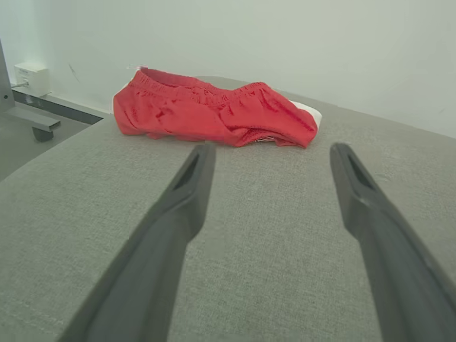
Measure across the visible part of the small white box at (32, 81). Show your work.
Actual span ≈ 10.2 cm
Edge pixels: (31, 63), (33, 95)
Span in pixels = √((33 - 31)² + (95 - 63)²) = 32 px
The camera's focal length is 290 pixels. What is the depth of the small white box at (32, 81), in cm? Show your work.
Depth = focal length × actual span / span in pixels = 290 × 10.2 / 32 = 92.4 cm
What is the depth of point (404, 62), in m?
0.66
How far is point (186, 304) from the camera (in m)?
0.21
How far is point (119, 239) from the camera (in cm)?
23.5
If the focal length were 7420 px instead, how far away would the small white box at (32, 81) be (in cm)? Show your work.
Depth = focal length × actual span / span in pixels = 7420 × 10.2 / 32 = 2365.1 cm
